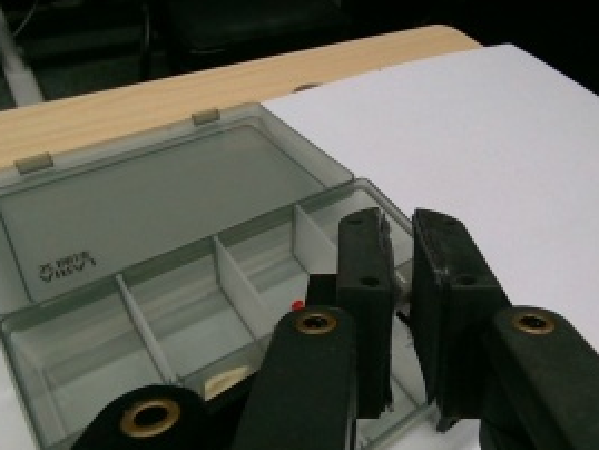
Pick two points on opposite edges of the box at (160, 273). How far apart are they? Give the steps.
Actual span ≈ 19.5 cm
Endpoints: (1, 328), (385, 197)
Span in pixels = √((385 - 1)² + (328 - 197)²) = 406 px
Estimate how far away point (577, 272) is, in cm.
32.2
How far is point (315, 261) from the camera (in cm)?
27.2
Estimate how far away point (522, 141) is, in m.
0.41
